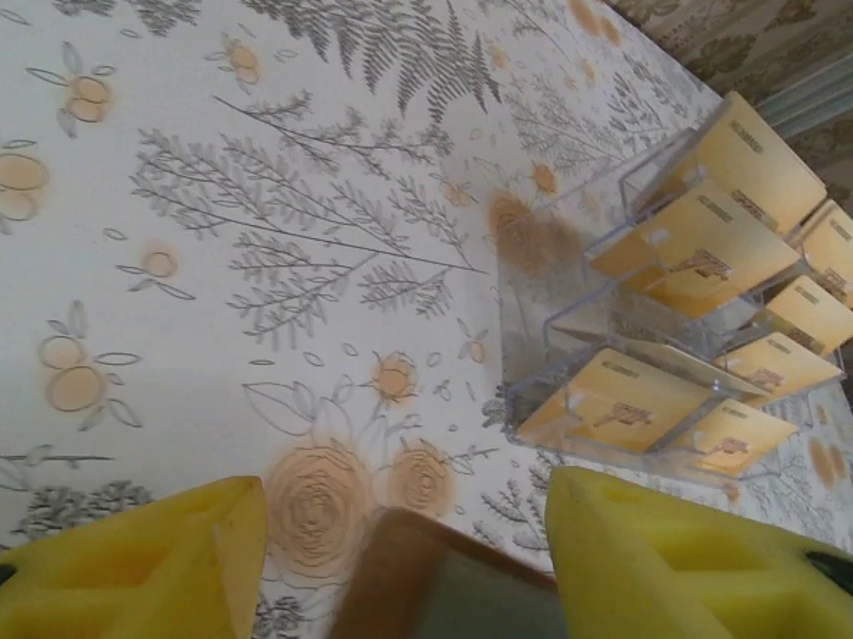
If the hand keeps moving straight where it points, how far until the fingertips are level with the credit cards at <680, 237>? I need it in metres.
0.139 metres
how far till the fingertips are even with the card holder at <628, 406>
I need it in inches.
5.0 inches
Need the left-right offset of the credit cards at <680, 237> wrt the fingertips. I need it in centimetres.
right: 11.0 centimetres
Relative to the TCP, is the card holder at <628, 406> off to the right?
yes
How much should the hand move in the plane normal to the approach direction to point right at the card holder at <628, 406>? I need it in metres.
right: 0.098 metres; down: 0.077 metres
